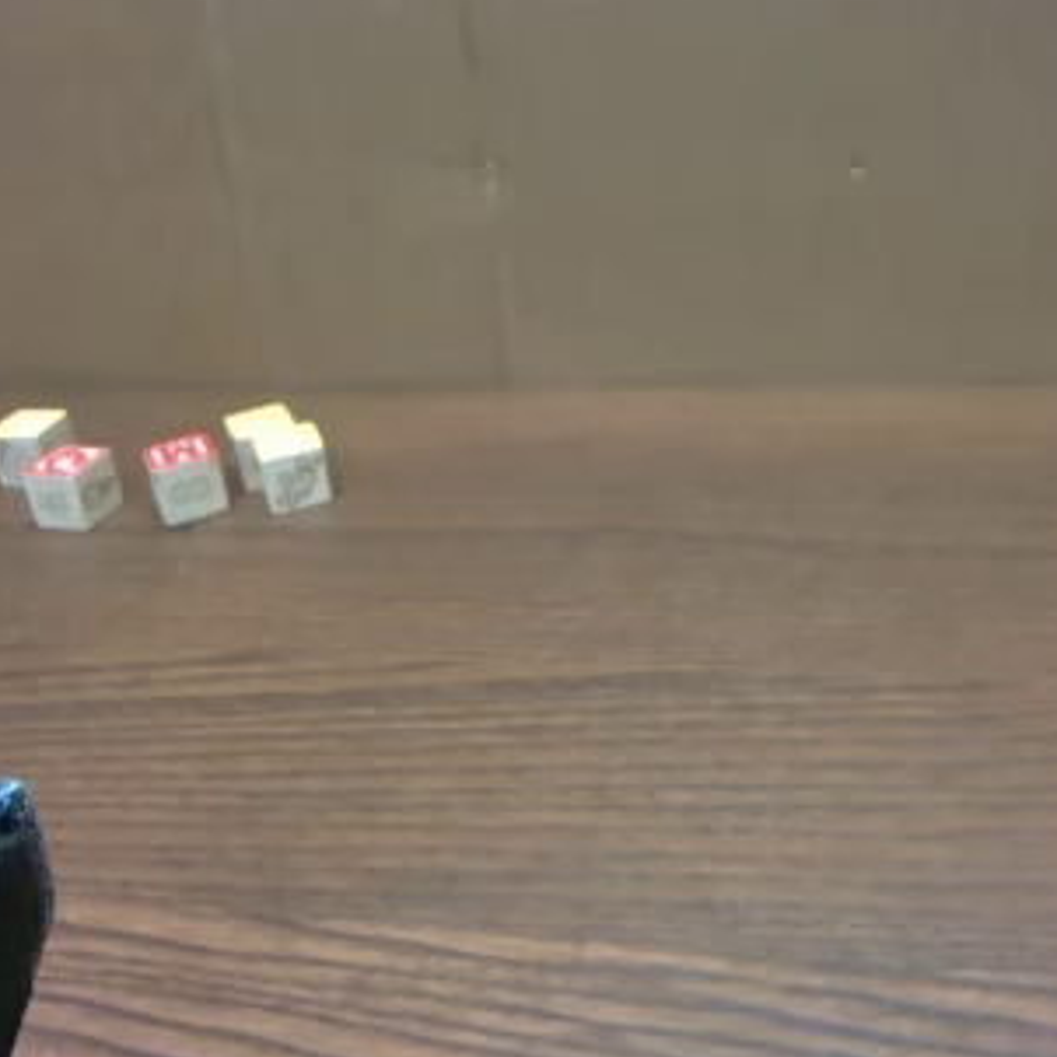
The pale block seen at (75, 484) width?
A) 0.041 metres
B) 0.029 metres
A
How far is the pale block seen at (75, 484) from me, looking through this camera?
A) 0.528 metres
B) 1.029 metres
A
